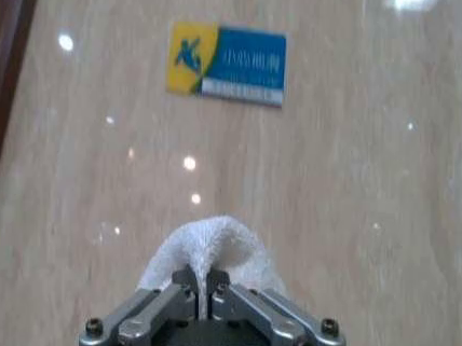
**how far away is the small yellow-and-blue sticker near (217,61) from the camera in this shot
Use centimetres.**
About 34.7 cm

